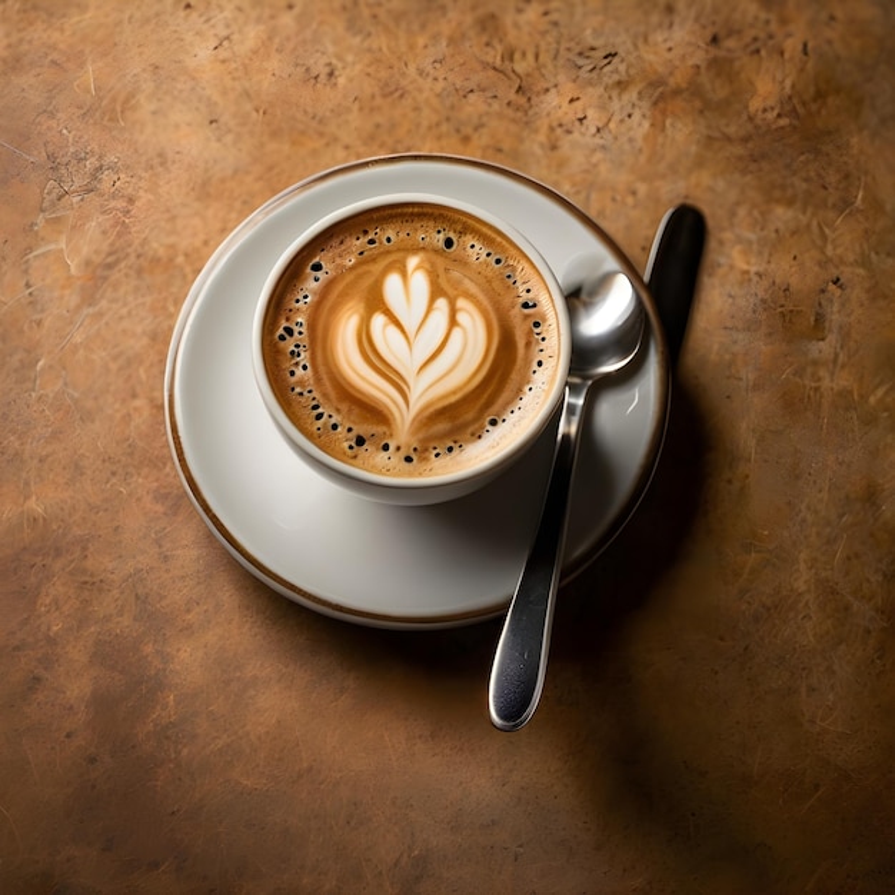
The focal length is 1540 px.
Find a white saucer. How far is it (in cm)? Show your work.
Position in the image: (358, 529)
Edges: (169, 426), (662, 426)
Size in pixels = 662 - 169 = 493 px
True size ≈ 14.7 cm
Depth = focal length × true size / size in pixels = 1540 × 14.7 / 493 = 45.9 cm
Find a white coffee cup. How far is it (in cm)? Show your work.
Position in the image: (412, 348)
Edges: (255, 356), (569, 336)
Size in pixels = √((569 - 255)² + (356 - 336)²) = 315 px
True size ≈ 9.0 cm
Depth = focal length × true size / size in pixels = 1540 × 9.0 / 315 = 44.0 cm
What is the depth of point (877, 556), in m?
0.509
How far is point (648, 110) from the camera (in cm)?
52.9
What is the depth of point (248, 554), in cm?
45.1
